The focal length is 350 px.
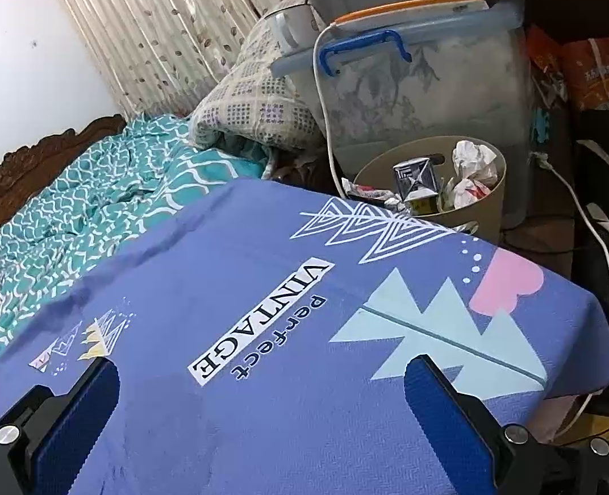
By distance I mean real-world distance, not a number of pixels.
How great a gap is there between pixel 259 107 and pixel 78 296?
0.531 metres

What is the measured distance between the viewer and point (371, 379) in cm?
22.3

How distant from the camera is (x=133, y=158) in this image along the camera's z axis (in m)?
1.732

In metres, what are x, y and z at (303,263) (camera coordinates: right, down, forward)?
(-0.001, 0.017, 0.366)

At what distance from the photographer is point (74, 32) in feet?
5.894

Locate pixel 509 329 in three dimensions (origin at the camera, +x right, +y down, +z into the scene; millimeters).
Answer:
(141, 52, 205)

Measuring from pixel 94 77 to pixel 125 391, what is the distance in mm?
2551

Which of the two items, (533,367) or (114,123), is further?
(114,123)

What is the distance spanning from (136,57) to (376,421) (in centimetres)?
228.5

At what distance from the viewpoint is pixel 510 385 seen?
0.576ft

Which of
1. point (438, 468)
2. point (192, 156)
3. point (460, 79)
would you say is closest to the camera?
point (438, 468)

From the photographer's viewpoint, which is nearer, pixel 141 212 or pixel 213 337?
pixel 213 337

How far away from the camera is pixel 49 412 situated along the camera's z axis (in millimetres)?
65

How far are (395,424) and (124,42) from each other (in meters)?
2.374

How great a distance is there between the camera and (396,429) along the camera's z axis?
0.614ft

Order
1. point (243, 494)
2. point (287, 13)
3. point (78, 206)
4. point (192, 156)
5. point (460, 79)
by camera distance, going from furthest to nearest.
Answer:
point (78, 206) > point (192, 156) > point (287, 13) > point (460, 79) > point (243, 494)

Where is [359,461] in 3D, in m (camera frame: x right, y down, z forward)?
(0.036, 0.125, 0.179)

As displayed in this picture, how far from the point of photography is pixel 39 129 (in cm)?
175.8

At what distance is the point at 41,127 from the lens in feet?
5.810

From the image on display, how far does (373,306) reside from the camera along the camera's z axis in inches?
10.95

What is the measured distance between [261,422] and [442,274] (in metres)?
0.181

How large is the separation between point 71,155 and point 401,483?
247.6 centimetres

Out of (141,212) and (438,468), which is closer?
(438,468)
